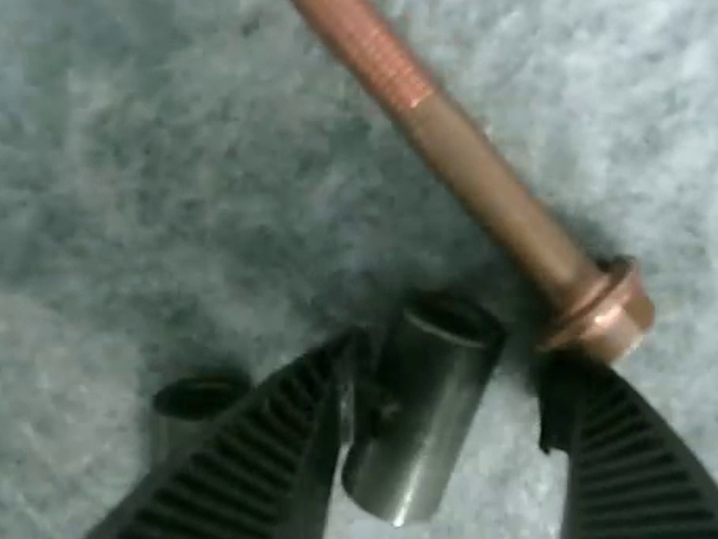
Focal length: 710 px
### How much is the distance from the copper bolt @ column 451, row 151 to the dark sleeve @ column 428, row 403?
Just about 42 millimeters.

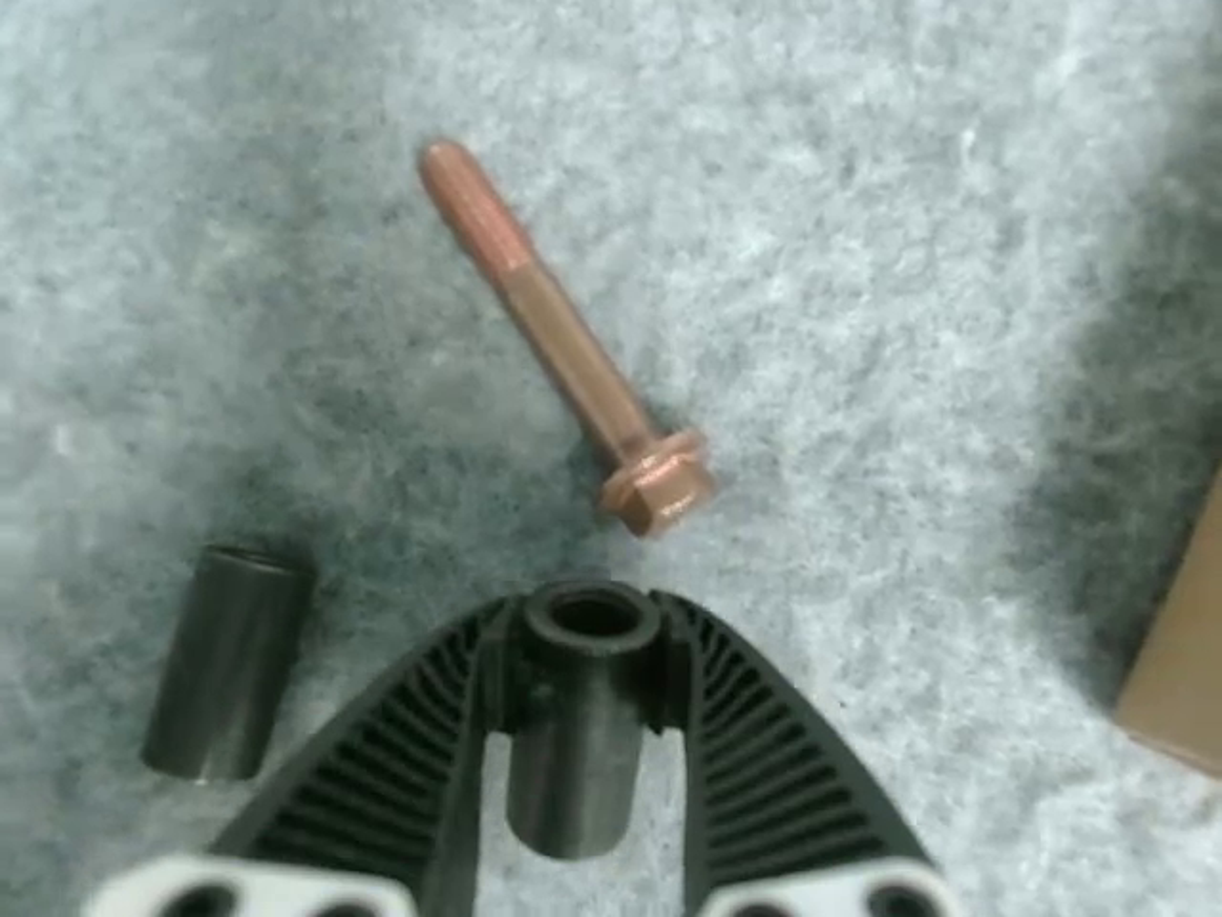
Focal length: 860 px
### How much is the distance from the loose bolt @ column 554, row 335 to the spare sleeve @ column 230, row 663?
Just about 70 millimeters.

